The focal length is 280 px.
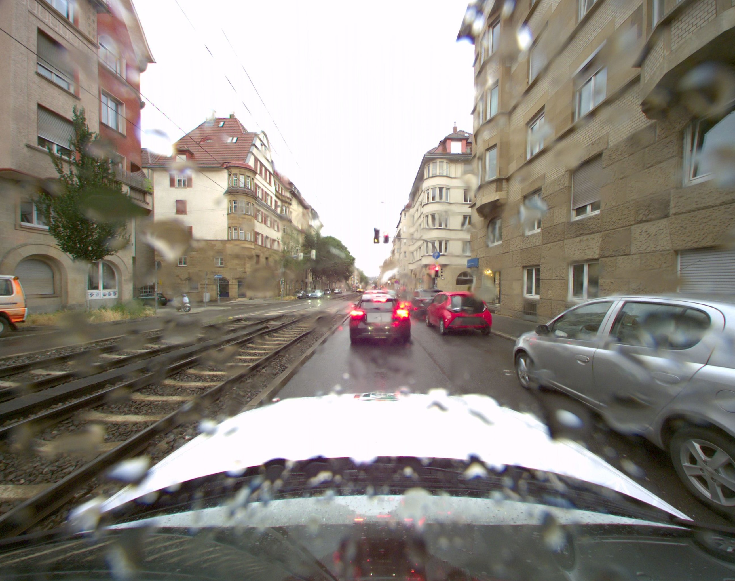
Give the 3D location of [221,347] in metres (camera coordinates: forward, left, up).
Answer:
(7.66, 4.20, -1.62)

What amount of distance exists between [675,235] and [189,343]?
12.5 meters

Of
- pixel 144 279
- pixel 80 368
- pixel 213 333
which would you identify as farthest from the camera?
pixel 144 279

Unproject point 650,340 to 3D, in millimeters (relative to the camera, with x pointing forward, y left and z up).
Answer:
(2543, -2573, -470)

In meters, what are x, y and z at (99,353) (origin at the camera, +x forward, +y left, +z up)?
(6.87, 6.82, -1.60)

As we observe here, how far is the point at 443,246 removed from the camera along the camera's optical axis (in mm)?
33906

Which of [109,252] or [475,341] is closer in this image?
[475,341]

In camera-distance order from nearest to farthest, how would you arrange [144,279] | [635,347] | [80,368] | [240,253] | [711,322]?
[711,322]
[635,347]
[80,368]
[240,253]
[144,279]

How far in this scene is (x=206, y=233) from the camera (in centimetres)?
3449

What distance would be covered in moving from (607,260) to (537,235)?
12.0 ft

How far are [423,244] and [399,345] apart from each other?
29.9 m

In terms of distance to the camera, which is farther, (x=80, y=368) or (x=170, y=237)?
(x=170, y=237)

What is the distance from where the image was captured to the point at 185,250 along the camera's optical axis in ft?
113

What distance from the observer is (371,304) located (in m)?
7.76

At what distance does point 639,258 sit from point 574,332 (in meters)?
5.71

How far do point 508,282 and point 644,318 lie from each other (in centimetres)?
1189

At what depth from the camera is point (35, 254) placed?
13.2m

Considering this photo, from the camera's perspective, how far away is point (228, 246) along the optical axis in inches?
1345

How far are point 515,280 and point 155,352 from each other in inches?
551

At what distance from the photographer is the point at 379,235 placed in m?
21.8

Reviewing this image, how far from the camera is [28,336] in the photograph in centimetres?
884

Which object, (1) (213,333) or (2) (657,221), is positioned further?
(1) (213,333)

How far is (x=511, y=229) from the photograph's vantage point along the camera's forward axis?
44.6 ft
